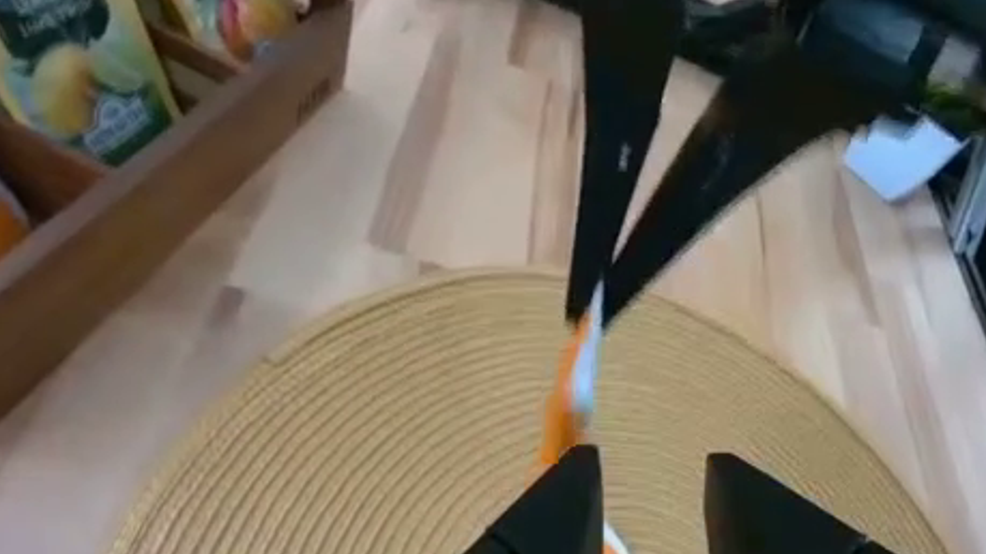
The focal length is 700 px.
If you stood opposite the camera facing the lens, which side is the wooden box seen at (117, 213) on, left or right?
right
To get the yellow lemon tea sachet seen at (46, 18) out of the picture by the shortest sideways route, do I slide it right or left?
left
